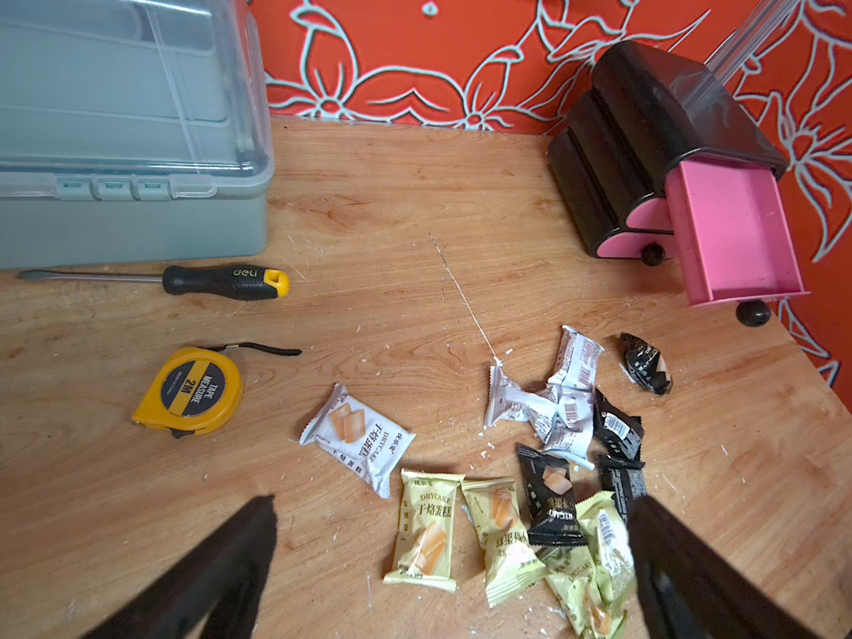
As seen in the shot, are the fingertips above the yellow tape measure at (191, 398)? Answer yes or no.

No

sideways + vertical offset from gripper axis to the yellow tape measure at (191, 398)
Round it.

19 cm left, 9 cm down

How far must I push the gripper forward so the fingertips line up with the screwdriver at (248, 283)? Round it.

23 cm

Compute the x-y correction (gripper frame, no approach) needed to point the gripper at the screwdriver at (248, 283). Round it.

18 cm left, 4 cm down

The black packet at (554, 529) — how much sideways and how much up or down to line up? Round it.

9 cm right, 20 cm down

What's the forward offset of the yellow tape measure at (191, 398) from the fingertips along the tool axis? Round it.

15 cm

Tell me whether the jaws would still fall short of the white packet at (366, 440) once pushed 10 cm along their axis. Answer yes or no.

Yes

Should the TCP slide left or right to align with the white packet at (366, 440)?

Left

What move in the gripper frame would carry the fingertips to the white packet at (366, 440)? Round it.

7 cm left, 14 cm down, 16 cm forward

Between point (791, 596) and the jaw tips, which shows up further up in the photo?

The jaw tips

